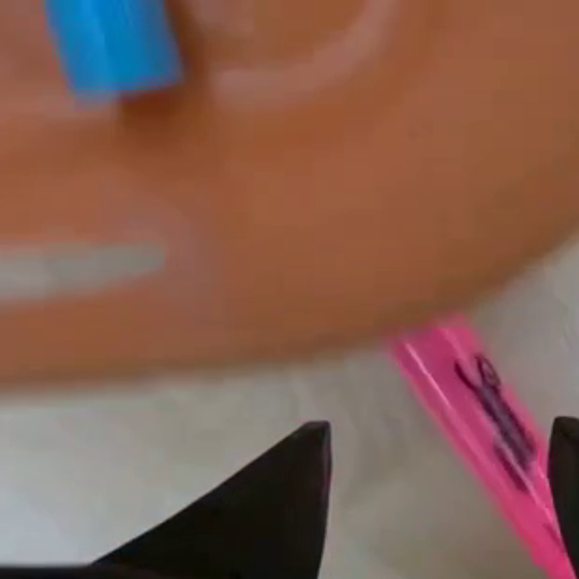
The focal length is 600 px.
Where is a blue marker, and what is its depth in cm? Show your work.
Position in the image: (118, 49)
Edge pixels: (61, 53), (171, 31)
Size in pixels = √((171 − 61)² + (53 − 31)²) = 112 px
Physical size ≈ 1.9 cm
Depth = focal length × physical size ÷ size in pixels = 600 × 1.9 ÷ 112 = 10.2 cm
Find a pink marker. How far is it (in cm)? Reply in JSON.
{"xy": [488, 426], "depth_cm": 15.0}
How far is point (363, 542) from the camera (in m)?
0.172
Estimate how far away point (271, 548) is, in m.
0.069
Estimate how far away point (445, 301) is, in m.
0.139
